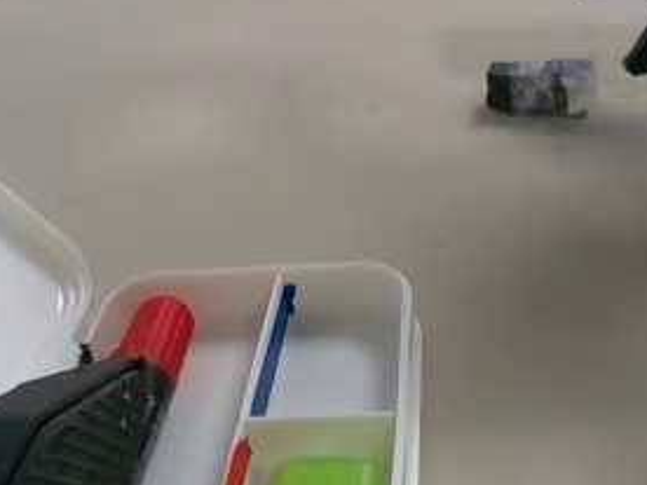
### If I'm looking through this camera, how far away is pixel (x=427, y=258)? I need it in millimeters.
Roughly 277 millimeters.

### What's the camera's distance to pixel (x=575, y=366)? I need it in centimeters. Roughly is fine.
Somewhere near 23 centimeters.

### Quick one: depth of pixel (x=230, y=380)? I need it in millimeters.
Maybe 240 millimeters.

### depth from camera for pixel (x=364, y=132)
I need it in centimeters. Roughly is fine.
It's 35 centimeters away.

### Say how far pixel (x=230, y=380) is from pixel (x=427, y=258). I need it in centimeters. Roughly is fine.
About 7 centimeters apart.

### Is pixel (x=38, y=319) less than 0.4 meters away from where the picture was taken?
yes

